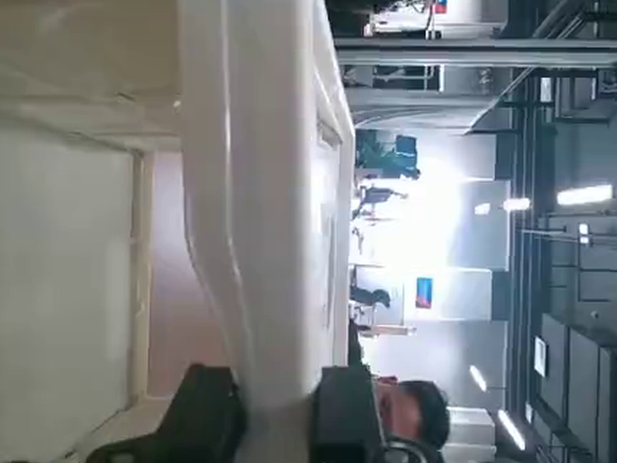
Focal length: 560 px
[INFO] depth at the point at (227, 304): 120mm
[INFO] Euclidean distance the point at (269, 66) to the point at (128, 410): 510mm
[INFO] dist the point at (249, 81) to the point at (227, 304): 47mm
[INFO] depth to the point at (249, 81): 111mm
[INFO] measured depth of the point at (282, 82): 112mm
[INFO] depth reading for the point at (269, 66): 111mm
